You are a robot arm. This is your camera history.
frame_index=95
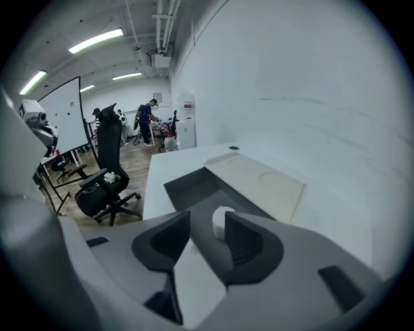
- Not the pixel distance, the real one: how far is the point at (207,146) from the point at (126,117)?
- roughly 5.0 m
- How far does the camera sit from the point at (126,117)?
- The point at (126,117) sits about 3.4 m away.
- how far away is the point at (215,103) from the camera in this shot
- Depth: 0.8 m.
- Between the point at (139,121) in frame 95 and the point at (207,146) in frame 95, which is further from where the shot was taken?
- The farther one is the point at (139,121) in frame 95.
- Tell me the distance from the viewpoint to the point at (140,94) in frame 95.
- Roughly 3.3 m.
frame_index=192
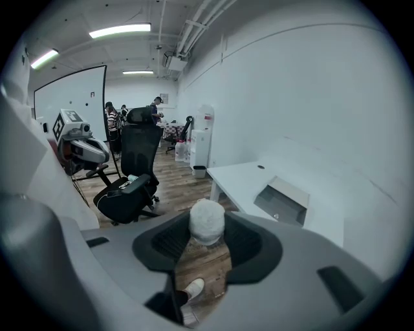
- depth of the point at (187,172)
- 1.9 m from the camera.
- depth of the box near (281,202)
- Close to 0.4 m.
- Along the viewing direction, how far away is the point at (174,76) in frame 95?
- Somewhere near 2.4 m.
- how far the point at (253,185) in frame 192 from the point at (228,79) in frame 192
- Looks like 1.4 m.
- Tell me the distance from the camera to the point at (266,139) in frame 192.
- Estimated at 0.8 m.
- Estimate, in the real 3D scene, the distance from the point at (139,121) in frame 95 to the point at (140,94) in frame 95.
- Close to 2.2 m.
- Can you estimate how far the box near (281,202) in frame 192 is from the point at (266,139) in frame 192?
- Around 0.6 m, point to point.
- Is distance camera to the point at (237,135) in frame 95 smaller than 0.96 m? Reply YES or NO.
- YES
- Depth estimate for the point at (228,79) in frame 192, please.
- 1.1 m from the camera.
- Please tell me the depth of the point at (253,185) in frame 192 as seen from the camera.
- Roughly 0.5 m.
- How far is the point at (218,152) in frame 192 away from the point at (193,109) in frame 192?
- Close to 1.5 m.
